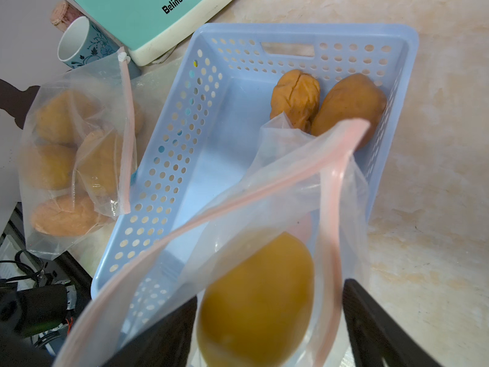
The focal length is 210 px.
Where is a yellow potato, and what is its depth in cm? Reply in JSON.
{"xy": [255, 302], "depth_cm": 9.2}
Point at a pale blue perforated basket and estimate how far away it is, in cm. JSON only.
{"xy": [299, 31], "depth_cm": 21.3}
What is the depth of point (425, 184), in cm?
21.5
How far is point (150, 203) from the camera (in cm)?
26.8
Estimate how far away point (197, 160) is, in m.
0.316
